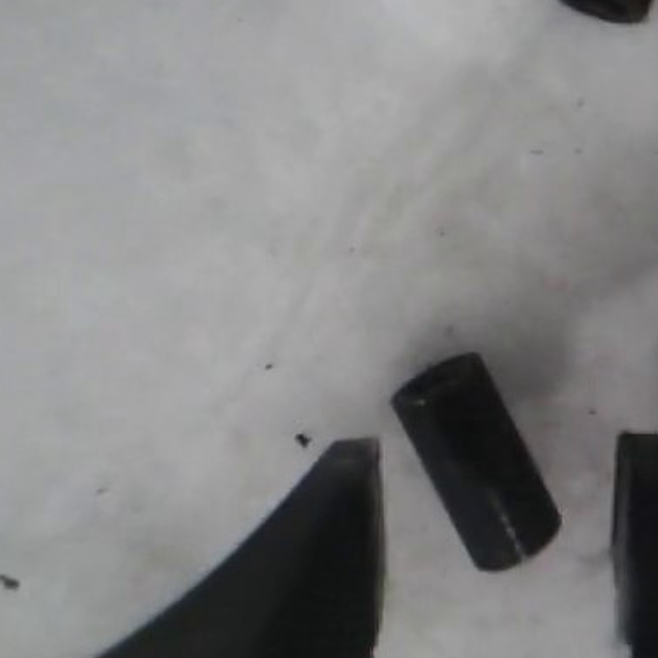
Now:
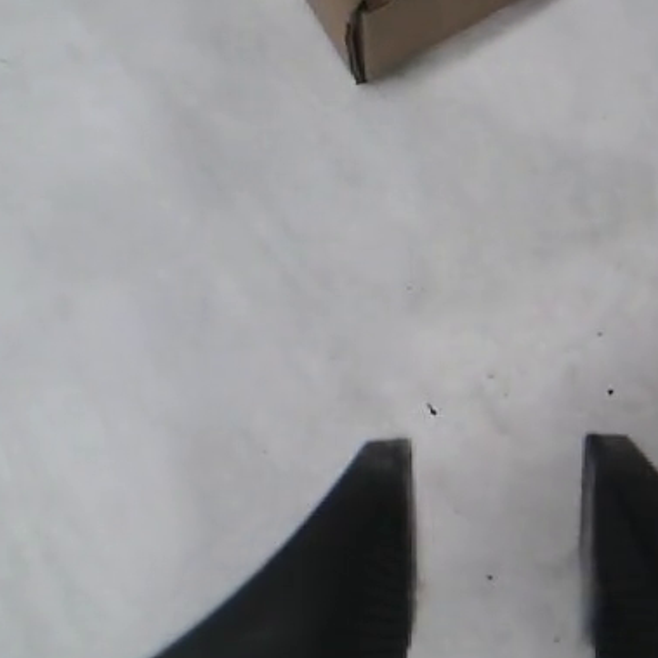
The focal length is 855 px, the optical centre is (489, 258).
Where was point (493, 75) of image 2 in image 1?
out of view
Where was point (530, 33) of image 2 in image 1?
out of view
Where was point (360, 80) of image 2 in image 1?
out of view
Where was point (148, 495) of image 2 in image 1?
out of view
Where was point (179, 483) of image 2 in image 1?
out of view
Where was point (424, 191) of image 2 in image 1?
out of view
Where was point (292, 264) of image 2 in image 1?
out of view
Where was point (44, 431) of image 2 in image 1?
out of view
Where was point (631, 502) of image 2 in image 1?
on the gripper
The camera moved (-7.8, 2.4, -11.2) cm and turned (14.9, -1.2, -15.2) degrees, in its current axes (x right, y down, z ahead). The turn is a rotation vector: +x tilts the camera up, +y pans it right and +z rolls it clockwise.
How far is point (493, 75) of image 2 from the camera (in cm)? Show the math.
Same point in image 1: out of view, so can't triangulate
Estimated depth ≈ 26.0 cm
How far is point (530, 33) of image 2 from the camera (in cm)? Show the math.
Same point in image 1: out of view, so can't triangulate
Estimated depth ≈ 26.3 cm
